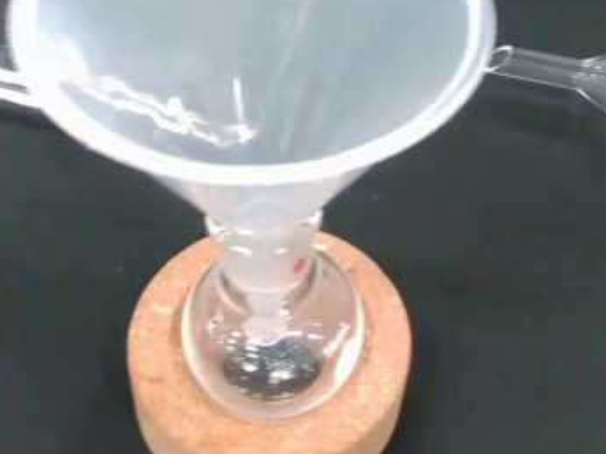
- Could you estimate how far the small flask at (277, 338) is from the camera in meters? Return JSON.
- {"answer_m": 0.295}
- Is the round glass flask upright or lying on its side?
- upright
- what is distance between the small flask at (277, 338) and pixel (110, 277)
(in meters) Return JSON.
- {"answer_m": 0.079}
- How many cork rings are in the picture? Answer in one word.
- One
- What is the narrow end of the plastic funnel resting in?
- the neck of a glass vessel
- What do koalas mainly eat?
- eucalyptus leaves
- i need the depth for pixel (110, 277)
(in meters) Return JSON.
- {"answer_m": 0.351}
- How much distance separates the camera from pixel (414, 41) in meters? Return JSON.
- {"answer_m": 0.234}
